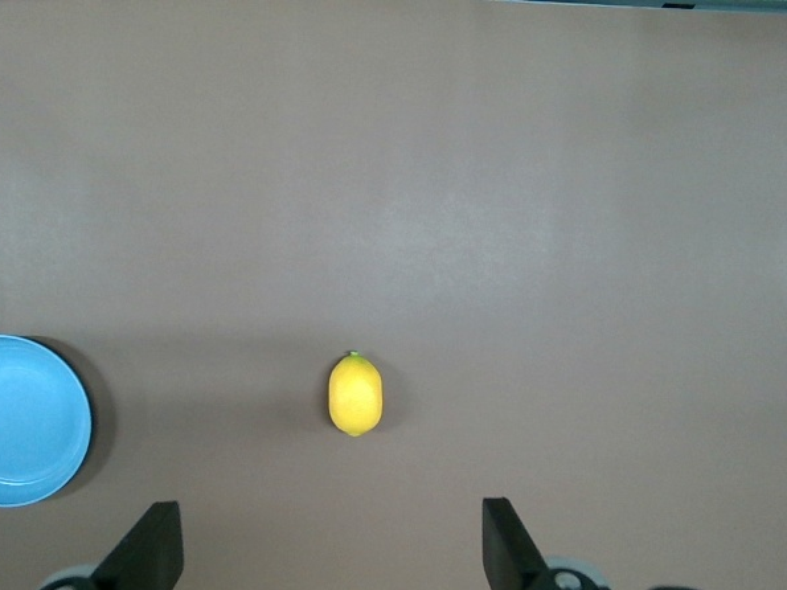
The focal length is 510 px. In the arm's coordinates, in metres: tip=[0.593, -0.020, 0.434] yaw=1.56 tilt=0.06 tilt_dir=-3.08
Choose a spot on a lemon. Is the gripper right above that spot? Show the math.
Lemon: pixel (356, 380)
Where the gripper would land: (356, 350)
Gap right in the image ≈ 0.001 m
Gap up in the image ≈ -0.027 m
Image right, in the arm's axes = (cos(yaw), sin(yaw)) = (cos(1.56), sin(1.56)) = (0.011, 1.000)
Image up, in the arm's axes = (-sin(yaw), cos(yaw)) = (-1.000, 0.011)
Move = gap right × image right + gap up × image up = 0.001 × (0.011, 1.000) + (-0.027) × (-1.000, 0.011) = (0.027, 0.001) m
New position = tip + move = (0.593, -0.020) + (0.027, 0.001) = (0.620, -0.019) m
Length of the move = √(0.027² + 0.001²) = 0.027 m
Lined up (within 0.02 m)? 0.027 ≥ 0.02, so no
